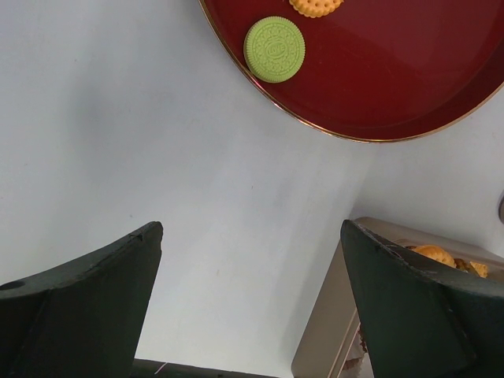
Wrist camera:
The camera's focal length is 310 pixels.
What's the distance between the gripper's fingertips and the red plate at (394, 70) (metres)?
0.193 meters.

